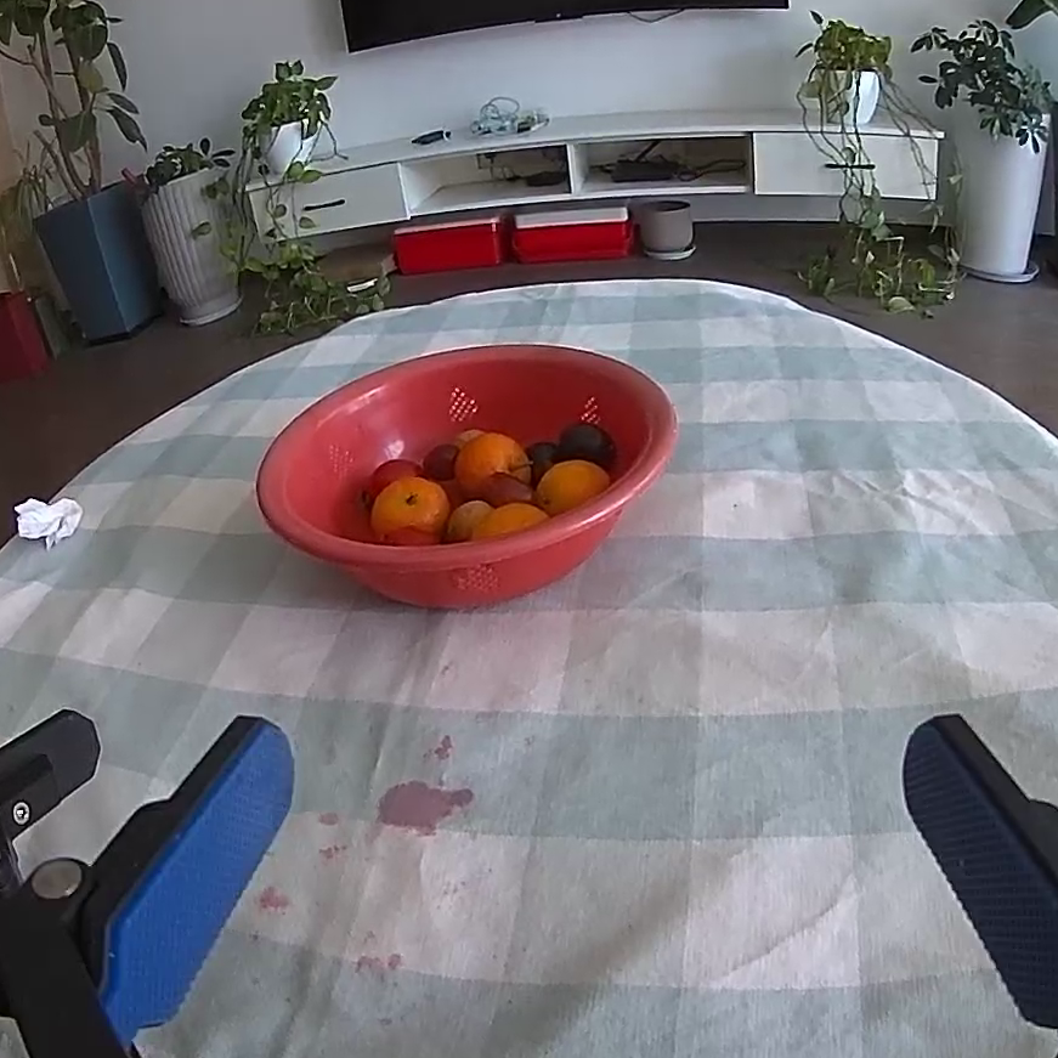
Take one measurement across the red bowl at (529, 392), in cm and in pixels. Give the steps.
Real span ≈ 17.9 cm
Edges: (261, 510), (673, 445)
Apparent span = √((673 - 261)² + (510 - 445)²) = 417 px
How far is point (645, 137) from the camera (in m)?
1.88
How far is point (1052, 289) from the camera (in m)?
1.86
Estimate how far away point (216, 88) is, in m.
2.02
